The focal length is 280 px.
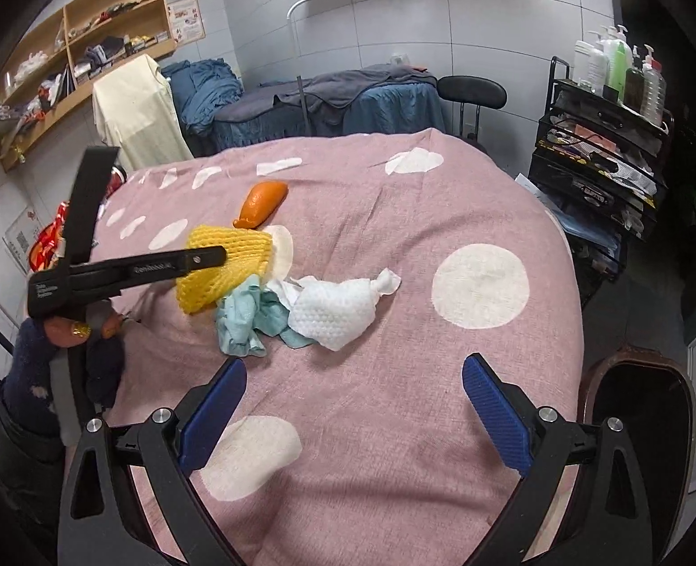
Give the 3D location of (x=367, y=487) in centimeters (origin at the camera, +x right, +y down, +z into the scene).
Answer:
(0.8, 9.1, 9.8)

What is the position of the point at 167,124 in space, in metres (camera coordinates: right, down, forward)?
(-1.002, -0.873, 1.092)

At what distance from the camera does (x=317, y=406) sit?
0.159 m

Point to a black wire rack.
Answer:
[596, 141]

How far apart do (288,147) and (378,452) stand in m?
0.444

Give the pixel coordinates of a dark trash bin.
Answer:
(641,396)

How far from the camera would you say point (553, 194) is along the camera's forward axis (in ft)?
1.896

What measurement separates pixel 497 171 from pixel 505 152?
1032 mm

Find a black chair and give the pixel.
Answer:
[470, 89]

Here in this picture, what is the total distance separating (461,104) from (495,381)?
4.209ft

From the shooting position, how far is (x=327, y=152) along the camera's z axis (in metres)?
0.352

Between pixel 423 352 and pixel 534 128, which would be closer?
pixel 423 352

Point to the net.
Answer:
(224,262)

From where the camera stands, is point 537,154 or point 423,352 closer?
point 423,352

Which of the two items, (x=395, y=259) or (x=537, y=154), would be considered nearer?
(x=395, y=259)

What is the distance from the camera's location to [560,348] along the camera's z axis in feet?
0.430

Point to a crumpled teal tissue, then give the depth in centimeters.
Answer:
(246,315), 19.5 centimeters

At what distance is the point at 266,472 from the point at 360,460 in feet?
0.194

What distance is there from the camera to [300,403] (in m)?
0.166

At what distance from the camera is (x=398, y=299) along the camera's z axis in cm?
19.0

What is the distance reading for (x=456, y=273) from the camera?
17.7 centimetres

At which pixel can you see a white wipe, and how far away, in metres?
[340, 306], 0.182 metres

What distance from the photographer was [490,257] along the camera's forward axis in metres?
0.177
